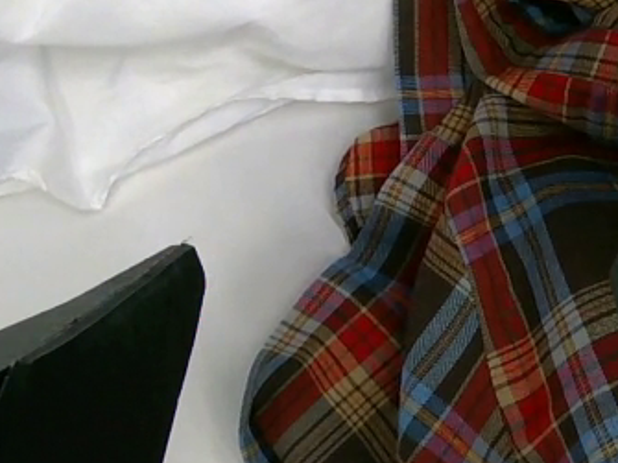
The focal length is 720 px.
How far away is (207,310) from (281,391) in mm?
60

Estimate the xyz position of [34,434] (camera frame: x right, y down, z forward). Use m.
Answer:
(-0.032, 0.024, 0.093)

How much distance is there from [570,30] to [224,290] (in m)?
0.23

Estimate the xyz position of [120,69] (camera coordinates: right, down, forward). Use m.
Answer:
(-0.104, -0.091, 0.416)

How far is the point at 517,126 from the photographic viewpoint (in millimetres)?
352

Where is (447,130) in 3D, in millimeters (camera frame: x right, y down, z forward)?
(70, -52, 359)

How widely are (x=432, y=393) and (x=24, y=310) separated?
222mm

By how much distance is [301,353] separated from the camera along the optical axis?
0.36 meters

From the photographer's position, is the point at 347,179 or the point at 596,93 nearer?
the point at 596,93

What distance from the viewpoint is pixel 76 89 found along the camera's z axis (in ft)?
1.36

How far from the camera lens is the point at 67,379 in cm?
10.0

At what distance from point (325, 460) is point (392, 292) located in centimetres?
8.5

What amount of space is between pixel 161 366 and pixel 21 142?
0.30 meters

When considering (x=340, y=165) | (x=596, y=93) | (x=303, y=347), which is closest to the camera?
(x=596, y=93)

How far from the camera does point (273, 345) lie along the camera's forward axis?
14.03 inches

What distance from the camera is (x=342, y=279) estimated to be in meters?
0.36

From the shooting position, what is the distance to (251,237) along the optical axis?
0.40 metres

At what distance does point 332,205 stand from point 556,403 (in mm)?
161

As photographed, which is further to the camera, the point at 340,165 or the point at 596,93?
the point at 340,165

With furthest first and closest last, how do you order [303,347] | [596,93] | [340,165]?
[340,165] > [303,347] > [596,93]

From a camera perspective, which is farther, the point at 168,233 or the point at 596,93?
the point at 168,233

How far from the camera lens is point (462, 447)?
1.009ft

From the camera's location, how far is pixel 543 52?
34.1 centimetres
